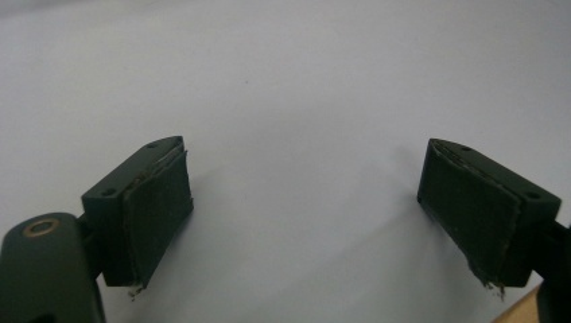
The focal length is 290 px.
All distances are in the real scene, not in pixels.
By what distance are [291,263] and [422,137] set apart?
7.4cm

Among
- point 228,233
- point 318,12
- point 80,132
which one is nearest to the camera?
point 228,233

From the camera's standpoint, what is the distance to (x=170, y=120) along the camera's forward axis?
121mm

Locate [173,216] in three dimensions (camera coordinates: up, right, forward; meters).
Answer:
(-0.015, -0.030, 0.078)

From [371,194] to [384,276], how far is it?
0.092 feet

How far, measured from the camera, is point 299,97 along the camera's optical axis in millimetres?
130

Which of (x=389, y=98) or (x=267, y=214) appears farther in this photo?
(x=389, y=98)

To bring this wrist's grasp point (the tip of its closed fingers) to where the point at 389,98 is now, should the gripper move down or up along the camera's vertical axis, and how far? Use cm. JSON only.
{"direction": "up", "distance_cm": 3.5}

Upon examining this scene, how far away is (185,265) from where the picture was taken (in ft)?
0.290

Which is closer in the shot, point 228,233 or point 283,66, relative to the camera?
point 228,233

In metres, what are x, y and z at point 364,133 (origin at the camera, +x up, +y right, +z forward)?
(0.011, 0.033, 0.119)

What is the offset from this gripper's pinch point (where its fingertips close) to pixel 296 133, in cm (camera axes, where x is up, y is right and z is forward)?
(1.8, -0.6, 0.6)

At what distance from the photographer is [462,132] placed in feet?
0.395

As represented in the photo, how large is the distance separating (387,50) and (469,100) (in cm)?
4.7

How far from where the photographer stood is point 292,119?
4.82 inches

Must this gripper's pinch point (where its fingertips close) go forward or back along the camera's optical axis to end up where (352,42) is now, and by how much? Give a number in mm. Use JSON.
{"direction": "forward", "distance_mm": 41}

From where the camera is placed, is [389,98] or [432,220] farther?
[389,98]

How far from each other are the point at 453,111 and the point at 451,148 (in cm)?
6.4

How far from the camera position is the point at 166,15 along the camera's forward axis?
0.541 ft

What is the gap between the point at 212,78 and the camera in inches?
5.34

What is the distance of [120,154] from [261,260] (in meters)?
0.068

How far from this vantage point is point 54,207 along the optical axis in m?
0.098

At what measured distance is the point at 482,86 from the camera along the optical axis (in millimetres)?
137

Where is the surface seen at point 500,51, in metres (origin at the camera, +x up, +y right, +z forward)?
(0.058, 0.114, 0.153)

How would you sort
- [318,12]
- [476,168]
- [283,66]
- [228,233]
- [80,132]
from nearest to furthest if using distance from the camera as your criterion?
[476,168] < [228,233] < [80,132] < [283,66] < [318,12]

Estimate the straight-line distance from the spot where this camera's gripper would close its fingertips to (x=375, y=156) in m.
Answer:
0.026

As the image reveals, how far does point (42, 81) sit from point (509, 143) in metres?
0.206
